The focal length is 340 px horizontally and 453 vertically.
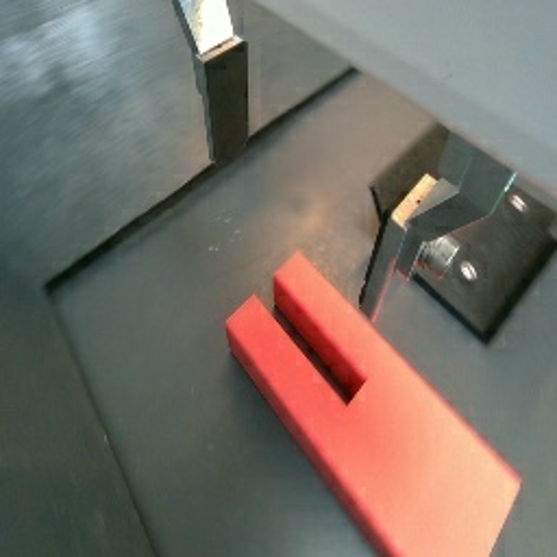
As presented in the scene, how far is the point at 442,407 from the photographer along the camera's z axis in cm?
17.7

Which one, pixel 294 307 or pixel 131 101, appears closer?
pixel 294 307

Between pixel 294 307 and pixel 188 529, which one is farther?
pixel 294 307

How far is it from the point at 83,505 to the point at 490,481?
19.1cm

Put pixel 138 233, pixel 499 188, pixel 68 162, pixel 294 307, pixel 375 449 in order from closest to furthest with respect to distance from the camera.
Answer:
pixel 499 188 < pixel 375 449 < pixel 294 307 < pixel 68 162 < pixel 138 233

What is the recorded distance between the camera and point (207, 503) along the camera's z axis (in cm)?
18.0

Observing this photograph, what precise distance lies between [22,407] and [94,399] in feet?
0.14

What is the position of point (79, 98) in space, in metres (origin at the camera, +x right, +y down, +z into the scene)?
(-0.141, -0.100, 0.247)

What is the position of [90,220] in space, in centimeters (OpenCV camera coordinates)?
(-13.4, -3.3, 25.0)

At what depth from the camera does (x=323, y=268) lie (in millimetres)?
251

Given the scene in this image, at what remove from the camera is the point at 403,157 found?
0.821 feet

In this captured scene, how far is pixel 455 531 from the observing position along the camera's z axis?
15.1 cm

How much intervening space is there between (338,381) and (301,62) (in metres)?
0.24

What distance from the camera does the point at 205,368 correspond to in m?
0.22

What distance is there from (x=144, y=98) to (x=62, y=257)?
11.1cm

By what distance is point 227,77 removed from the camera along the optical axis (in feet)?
0.46

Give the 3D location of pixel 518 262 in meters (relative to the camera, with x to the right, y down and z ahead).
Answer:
(0.177, -0.010, 0.241)

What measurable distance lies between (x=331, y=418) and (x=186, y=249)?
0.15 meters

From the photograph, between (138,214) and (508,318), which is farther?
(138,214)

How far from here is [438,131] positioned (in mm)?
268

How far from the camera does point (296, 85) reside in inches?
13.09

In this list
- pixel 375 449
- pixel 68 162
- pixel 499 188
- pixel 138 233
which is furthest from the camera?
pixel 138 233

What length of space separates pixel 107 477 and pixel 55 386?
0.167ft
